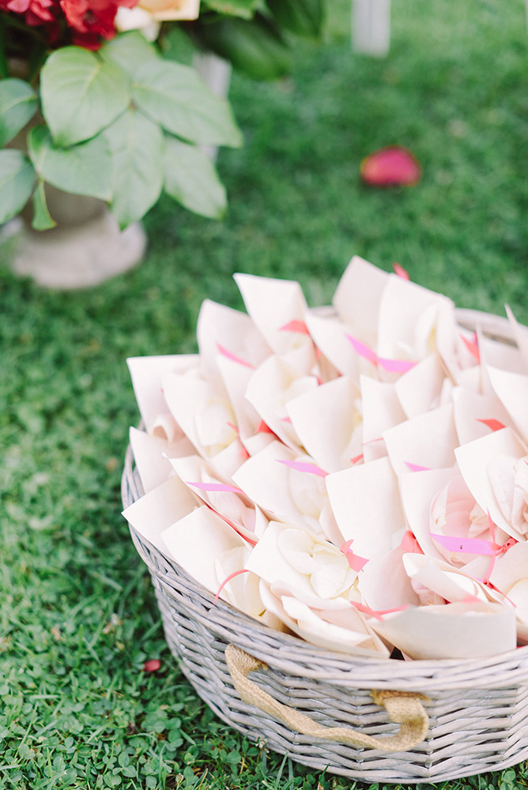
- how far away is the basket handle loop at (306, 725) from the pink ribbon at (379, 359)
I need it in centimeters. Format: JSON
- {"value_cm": 27.8}
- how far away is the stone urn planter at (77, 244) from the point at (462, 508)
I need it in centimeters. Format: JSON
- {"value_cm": 53.3}
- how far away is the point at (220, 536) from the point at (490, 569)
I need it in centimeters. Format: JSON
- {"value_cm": 18.4}
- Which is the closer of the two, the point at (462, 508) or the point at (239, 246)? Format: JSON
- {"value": "point at (462, 508)"}
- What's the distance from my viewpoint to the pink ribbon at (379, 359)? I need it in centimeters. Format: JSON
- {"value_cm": 85.5}
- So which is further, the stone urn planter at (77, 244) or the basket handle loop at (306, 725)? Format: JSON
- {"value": "stone urn planter"}
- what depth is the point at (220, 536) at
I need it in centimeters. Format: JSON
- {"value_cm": 78.0}
